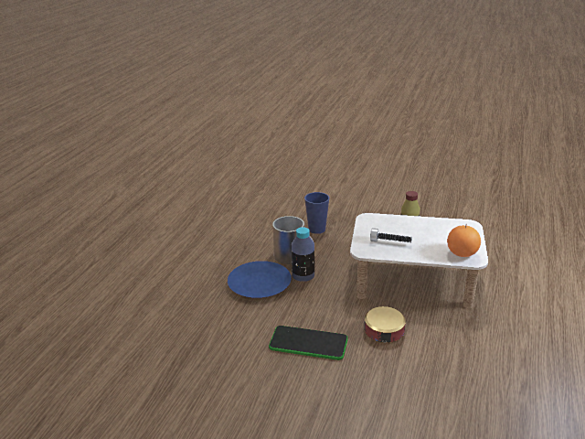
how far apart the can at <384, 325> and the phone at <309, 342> 0.16 m
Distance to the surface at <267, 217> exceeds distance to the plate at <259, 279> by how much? 0.27 m
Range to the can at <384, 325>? 1.28 m
